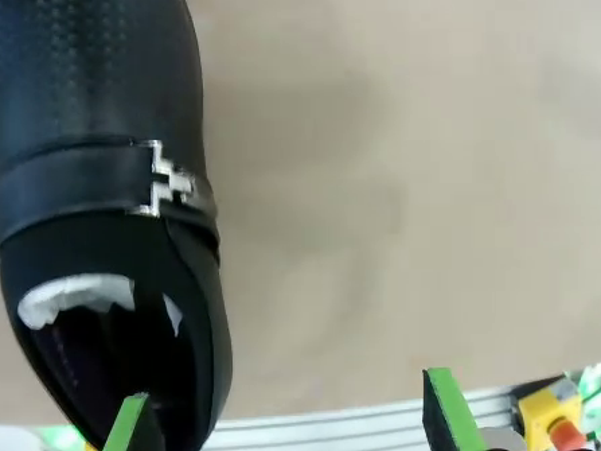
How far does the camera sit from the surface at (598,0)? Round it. about 22 centimeters
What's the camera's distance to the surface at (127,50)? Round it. about 15 centimeters
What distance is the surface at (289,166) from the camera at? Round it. about 23 centimeters
